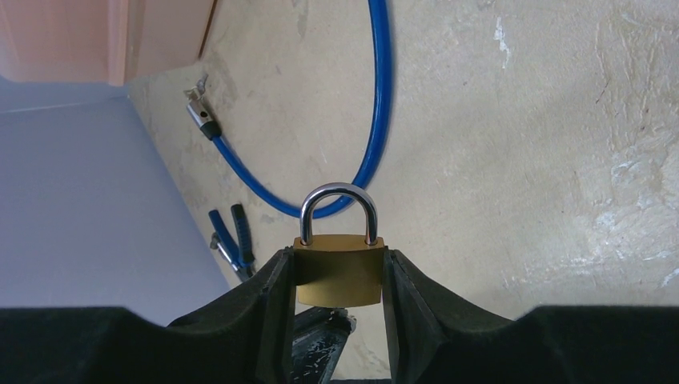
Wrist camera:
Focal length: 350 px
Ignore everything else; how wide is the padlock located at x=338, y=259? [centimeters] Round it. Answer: Around 4cm across.
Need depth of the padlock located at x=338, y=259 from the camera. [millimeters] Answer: About 138mm from the camera.
